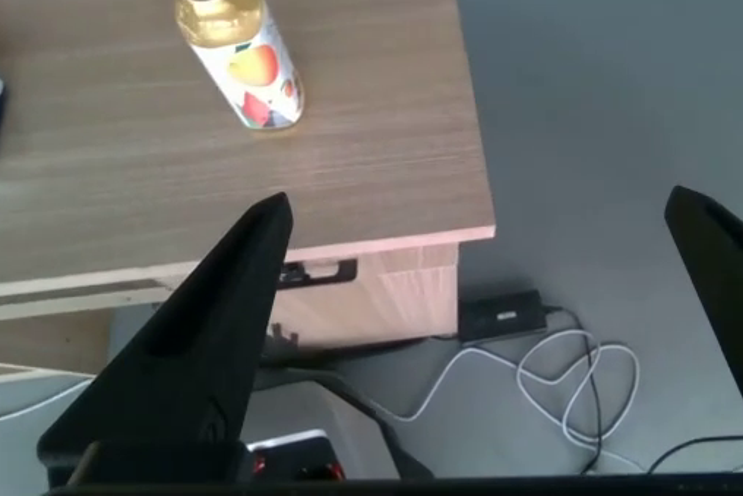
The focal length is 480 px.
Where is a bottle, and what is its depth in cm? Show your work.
Pixel: (230, 32)
Edges: (200, 60), (275, 26)
Size in pixels = √((275 − 200)² + (60 − 26)²) = 82 px
Actual size ≈ 6.4 cm
Depth = focal length × actual size / size in pixels = 480 × 6.4 / 82 = 37.5 cm
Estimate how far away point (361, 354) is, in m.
1.11
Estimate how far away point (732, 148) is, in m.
1.31
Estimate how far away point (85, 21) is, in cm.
54.6
